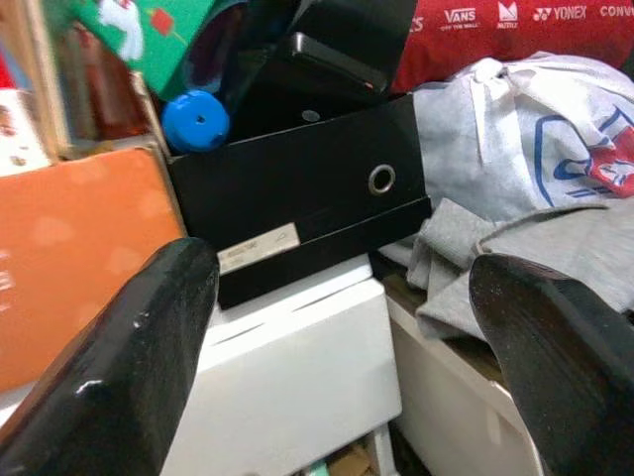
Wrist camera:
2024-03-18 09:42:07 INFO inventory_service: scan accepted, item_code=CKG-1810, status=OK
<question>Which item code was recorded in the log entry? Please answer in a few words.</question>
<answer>CKG-1810</answer>
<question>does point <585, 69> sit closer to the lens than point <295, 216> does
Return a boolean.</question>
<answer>false</answer>
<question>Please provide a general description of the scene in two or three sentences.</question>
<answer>The photo shows a cluttered storage area with boxes, bags and fabric packed closely together. A black box with a metal-ringed hole rests on white containers, with an orange box to the left and grey fabric to the right. Two dark gripper fingers extend into the view from the lower corners.</answer>
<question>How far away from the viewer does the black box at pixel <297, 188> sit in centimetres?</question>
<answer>30.4 cm</answer>
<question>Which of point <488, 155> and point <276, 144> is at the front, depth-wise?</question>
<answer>point <276, 144></answer>
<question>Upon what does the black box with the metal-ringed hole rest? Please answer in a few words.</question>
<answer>On a white box.</answer>
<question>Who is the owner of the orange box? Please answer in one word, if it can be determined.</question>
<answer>Unknown</answer>
